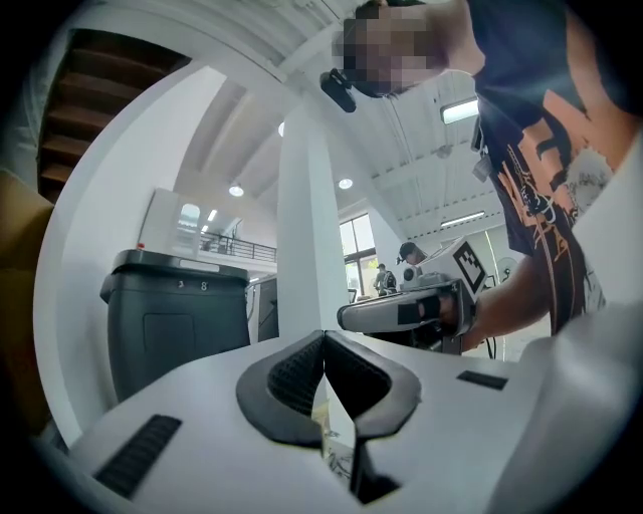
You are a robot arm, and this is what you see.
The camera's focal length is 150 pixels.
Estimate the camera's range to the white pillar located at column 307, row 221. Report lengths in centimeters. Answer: 62.3 cm
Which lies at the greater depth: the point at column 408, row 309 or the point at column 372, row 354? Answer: the point at column 408, row 309
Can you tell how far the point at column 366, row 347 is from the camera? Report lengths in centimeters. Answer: 7.7 cm
